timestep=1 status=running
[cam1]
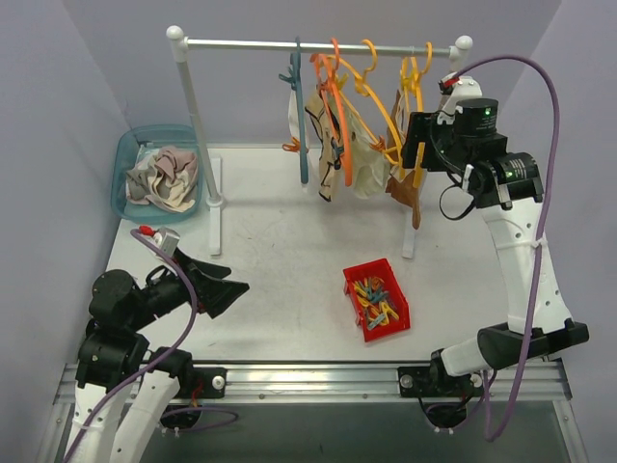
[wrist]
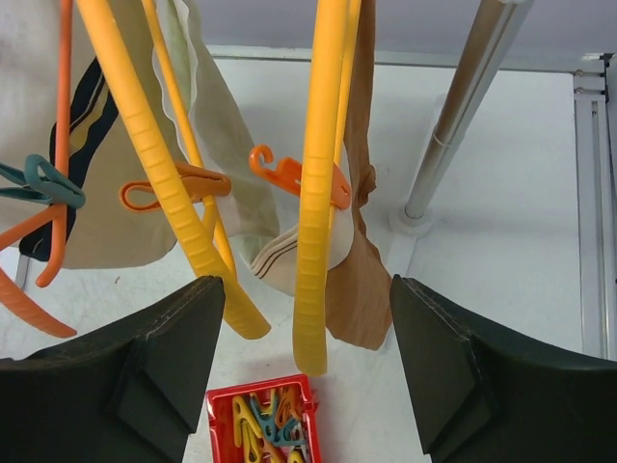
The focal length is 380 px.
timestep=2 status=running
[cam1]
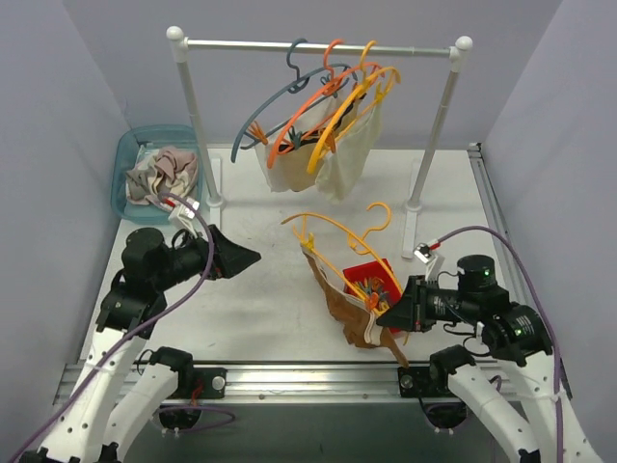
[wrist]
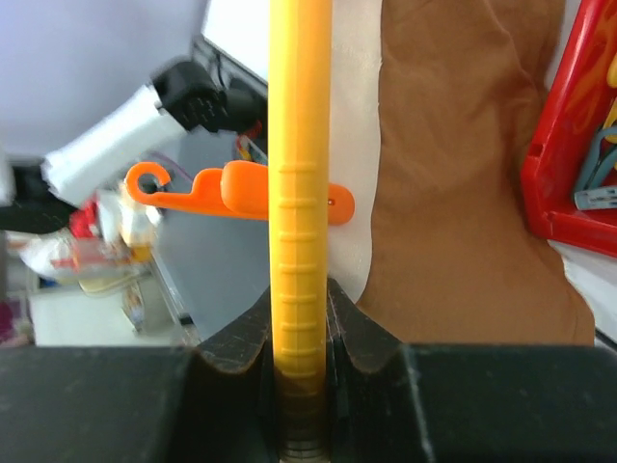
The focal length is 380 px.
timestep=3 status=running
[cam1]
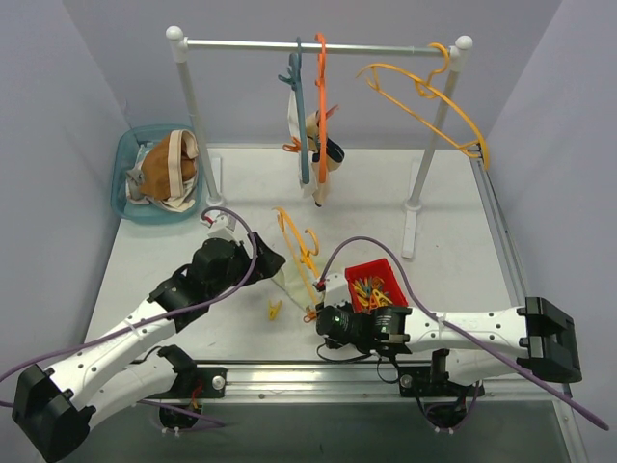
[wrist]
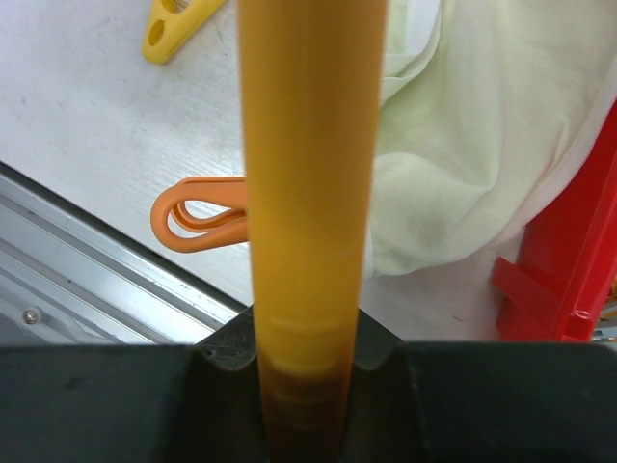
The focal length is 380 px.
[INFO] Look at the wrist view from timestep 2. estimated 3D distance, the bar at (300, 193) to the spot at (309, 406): 4.4cm
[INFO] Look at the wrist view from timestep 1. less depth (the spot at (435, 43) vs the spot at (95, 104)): the spot at (95, 104)
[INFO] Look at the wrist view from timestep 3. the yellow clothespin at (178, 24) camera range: 19.8cm
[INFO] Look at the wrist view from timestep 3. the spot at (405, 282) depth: 20.8cm
